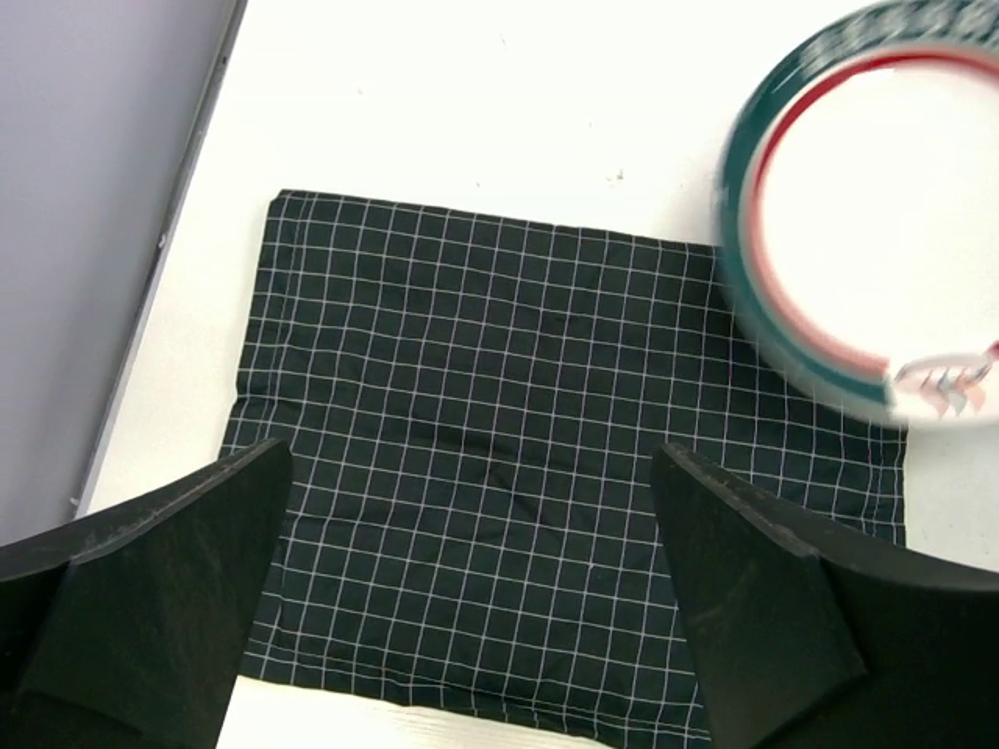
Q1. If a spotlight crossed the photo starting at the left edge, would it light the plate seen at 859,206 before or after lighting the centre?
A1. after

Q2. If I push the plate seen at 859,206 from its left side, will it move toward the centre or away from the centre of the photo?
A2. away from the centre

